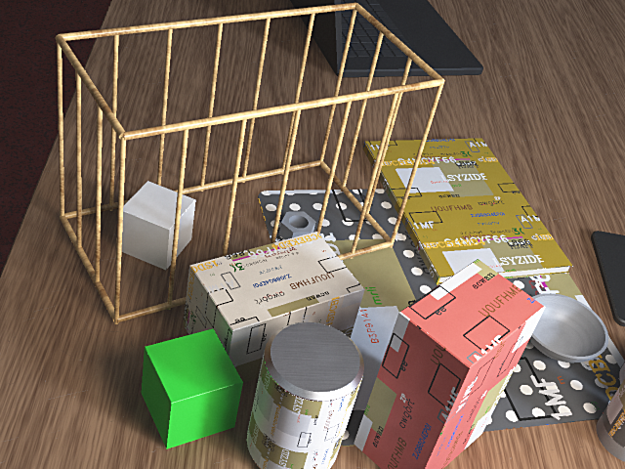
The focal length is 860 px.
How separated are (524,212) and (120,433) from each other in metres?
0.523

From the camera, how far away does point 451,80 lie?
1.197 meters

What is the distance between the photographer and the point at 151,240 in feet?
2.623

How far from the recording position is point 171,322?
76.9 centimetres

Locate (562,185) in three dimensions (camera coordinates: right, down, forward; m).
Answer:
(0.305, -0.060, 1.047)

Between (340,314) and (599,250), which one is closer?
(340,314)

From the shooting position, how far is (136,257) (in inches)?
32.31

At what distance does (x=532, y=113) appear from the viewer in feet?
3.826

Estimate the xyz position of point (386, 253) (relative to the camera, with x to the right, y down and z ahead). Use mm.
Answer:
(77, 20, 891)

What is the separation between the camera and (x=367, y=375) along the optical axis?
761mm

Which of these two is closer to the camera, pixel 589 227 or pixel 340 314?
pixel 340 314

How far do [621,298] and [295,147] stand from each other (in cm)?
39.9

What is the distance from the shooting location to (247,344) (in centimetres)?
69.5

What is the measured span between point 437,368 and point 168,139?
0.499 meters

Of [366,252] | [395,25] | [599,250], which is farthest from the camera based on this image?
[395,25]

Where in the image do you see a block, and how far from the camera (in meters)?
(190, 387), 0.646 meters

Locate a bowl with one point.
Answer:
[568,329]

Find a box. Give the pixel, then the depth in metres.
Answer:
(446,369), 0.589 metres

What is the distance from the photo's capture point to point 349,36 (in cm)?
87.9

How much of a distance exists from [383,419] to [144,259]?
292 millimetres
